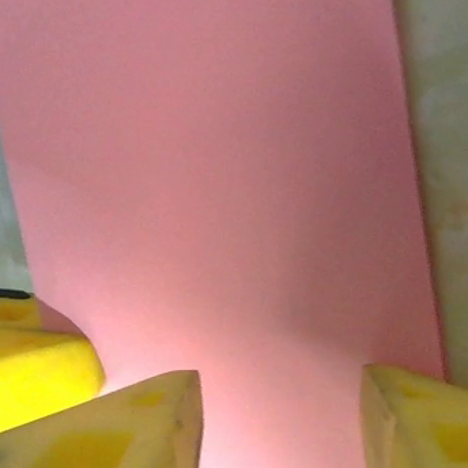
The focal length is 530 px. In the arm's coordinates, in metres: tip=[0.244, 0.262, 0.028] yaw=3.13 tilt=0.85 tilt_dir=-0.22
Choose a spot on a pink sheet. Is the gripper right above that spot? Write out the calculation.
Pink sheet: at (184, 15)
Spot straight below the gripper: (329, 364)
Offset right in the image ≈ -0.033 m
Offset up in the image ≈ 0.066 m
Image right, in the arm's axes = (cos(yaw), sin(yaw)) = (cos(3.13), sin(3.13)) = (-1.000, 0.012)
Image up, in the arm's axes = (-sin(yaw), cos(yaw)) = (-0.012, -1.000)
Move = offset right × image right + offset up × image up = -0.033 × (-1.000, 0.012) + 0.066 × (-0.012, -1.000) = (0.032, -0.066) m
New position = tip + move = (0.244, 0.262) + (0.032, -0.066) = (0.276, 0.196) m
Distance to move = √(0.032² + (-0.066)²) = 0.073 m
Lined up (within 0.02 m)? 0.073 ≥ 0.02, so no
